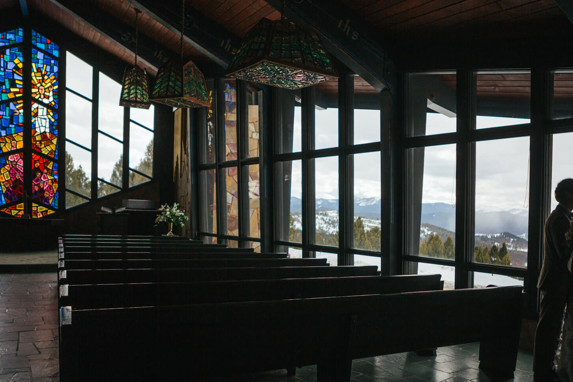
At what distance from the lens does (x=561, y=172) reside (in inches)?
160

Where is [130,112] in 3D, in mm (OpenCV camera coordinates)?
(-3682, -1843, 11517)

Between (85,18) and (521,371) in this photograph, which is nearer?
(521,371)

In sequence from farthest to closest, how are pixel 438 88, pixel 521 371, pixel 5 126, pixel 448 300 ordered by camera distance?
pixel 5 126
pixel 438 88
pixel 521 371
pixel 448 300

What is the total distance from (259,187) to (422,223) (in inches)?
122

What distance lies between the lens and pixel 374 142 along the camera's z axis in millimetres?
5746

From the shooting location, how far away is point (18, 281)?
6836mm

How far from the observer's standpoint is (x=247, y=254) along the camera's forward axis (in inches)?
177

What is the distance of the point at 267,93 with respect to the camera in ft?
24.5

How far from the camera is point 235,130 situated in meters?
8.57

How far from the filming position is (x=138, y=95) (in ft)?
23.4

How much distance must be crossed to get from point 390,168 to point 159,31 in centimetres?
553

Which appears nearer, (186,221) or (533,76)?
(533,76)

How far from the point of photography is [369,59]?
5.15m

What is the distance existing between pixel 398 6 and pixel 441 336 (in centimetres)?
323

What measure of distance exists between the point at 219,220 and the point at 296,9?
4957mm

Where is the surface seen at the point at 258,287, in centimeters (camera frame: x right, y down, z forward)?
(-17, 59, 297)

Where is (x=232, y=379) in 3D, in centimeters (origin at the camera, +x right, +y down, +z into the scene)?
(-34, 119, 304)

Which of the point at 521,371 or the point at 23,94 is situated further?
the point at 23,94

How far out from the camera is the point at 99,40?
35.2 feet

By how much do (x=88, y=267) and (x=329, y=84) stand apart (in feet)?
13.4

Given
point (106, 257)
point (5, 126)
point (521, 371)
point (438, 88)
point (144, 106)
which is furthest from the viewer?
point (5, 126)

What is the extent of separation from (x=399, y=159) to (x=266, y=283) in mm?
2953
